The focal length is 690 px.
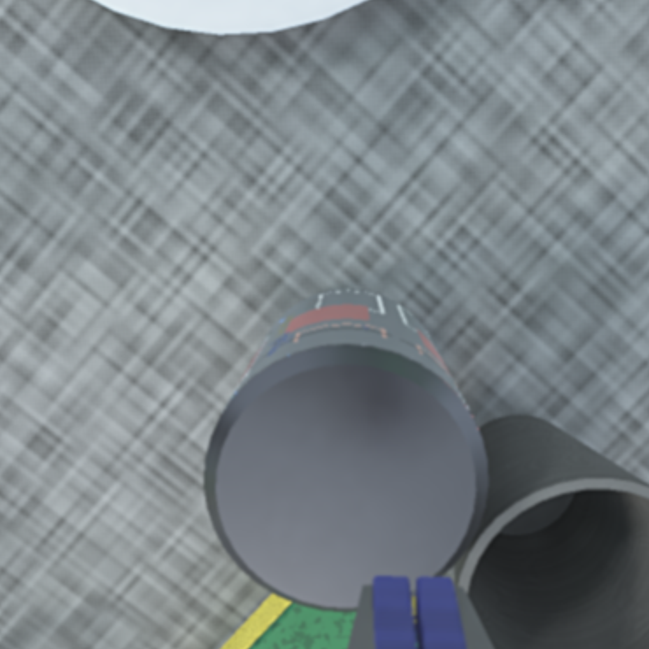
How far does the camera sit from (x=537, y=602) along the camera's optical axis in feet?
0.822

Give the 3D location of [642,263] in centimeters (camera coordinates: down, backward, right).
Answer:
(-2.4, -27.0, 12.7)

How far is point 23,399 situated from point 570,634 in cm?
22.9

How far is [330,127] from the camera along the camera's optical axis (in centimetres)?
26.5

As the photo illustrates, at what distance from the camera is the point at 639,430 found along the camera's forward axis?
28.3 cm

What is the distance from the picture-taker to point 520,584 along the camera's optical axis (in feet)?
0.849

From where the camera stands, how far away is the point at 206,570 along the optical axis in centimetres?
30.2

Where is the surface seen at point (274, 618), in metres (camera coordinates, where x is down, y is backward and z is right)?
(0.118, -0.278, -0.020)

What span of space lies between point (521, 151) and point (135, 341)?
170 millimetres

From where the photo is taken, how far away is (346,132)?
265 millimetres

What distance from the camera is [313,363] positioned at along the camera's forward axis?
6.70 inches

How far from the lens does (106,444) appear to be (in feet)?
0.960

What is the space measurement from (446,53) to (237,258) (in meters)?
0.112
